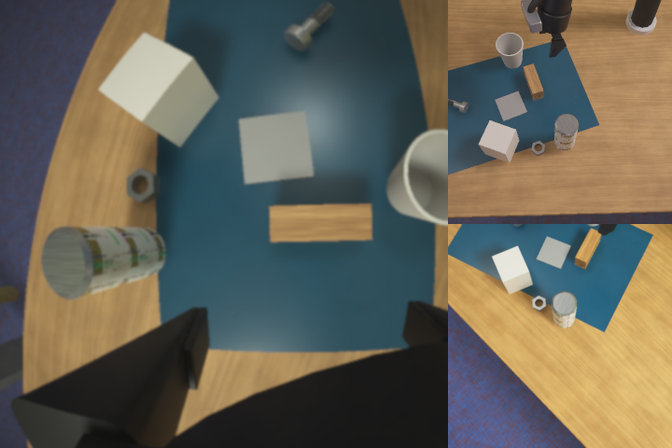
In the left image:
**does the gripper need to shift left to line up with the nut at 136,182**
Yes

**The bolt at 304,32 vs. the block at 321,222 — which is nearer the gripper?**
The block

**Verify: TCP axis passes within 3.8 centimeters of the tile at 275,147.**
No

**Figure out whether the box at 160,88 lies left or right of the hand.**
Left

